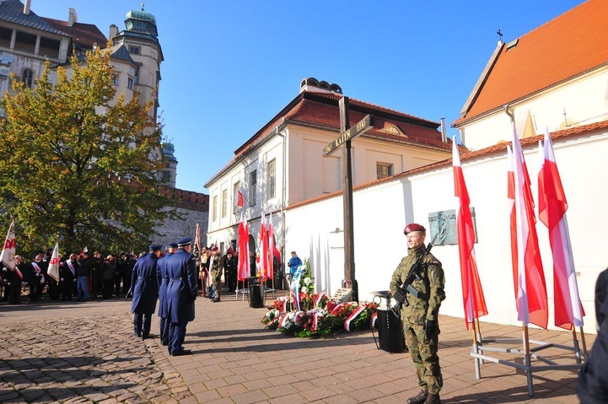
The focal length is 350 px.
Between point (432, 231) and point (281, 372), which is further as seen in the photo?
point (432, 231)

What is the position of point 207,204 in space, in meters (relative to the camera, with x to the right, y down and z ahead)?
(-11.11, 0.28, 40.81)

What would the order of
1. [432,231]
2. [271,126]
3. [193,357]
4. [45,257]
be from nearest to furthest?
[193,357] < [432,231] < [45,257] < [271,126]

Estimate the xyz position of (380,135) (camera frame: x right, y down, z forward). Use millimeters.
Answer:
(4452, -3879, 20634)

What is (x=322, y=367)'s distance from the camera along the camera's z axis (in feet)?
17.0

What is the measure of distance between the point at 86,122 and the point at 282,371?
17474mm

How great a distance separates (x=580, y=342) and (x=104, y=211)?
18.0m

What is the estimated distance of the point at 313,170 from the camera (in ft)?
62.9

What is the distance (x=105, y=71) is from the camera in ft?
61.6

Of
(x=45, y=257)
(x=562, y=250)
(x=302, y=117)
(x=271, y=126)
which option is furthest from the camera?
(x=271, y=126)

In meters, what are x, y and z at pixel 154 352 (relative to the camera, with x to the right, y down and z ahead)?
(-2.58, 2.60, 6.11)

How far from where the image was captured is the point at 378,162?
68.3 feet

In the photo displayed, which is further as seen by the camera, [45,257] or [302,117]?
[302,117]

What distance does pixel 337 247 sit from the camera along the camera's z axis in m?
13.4

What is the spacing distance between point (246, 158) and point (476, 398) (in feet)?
71.2

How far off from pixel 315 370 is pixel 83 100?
60.2 feet

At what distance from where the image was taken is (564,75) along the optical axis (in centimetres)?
1679

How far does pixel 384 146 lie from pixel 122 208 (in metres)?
14.5

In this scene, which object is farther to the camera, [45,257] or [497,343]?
[45,257]

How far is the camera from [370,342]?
6.60m

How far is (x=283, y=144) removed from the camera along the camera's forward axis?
62.4 ft

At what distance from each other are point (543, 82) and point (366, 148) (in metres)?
9.26

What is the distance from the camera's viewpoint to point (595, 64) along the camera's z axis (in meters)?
15.5
